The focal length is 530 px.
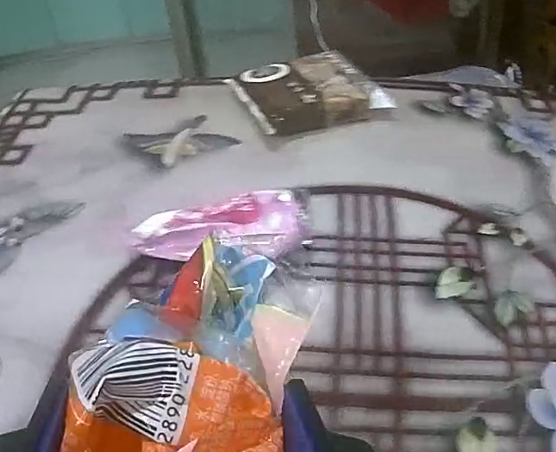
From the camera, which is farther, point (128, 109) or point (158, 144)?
point (128, 109)

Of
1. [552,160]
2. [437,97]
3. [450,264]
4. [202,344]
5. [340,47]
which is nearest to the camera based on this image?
[202,344]

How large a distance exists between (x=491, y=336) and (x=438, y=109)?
1.005 ft

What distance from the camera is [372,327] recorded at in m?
0.376

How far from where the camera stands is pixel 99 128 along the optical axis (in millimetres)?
590

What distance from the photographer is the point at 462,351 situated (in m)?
0.357

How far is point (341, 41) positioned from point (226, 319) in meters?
1.053

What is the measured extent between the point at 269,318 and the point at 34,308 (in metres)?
0.335

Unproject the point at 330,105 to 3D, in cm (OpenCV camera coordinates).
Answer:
(5.7, -12.4, 54.1)

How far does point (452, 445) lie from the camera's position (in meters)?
0.306

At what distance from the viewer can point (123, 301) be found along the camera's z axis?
40.0 cm

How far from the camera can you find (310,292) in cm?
40.2

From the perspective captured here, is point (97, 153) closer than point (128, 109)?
Yes

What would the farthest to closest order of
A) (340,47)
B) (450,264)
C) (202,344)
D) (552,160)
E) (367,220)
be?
1. (340,47)
2. (552,160)
3. (367,220)
4. (450,264)
5. (202,344)

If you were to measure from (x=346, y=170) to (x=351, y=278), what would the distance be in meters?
0.136

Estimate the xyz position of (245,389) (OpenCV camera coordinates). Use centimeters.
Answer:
(-0.6, 3.4, 10.7)

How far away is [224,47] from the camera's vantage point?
1170mm

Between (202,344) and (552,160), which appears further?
(552,160)

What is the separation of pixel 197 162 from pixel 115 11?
227.6 cm

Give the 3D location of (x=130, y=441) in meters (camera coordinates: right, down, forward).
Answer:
(-0.030, 0.045, 0.101)

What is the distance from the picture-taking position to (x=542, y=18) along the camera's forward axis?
796mm

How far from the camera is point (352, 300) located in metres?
0.394

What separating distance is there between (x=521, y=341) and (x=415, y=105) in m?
0.320
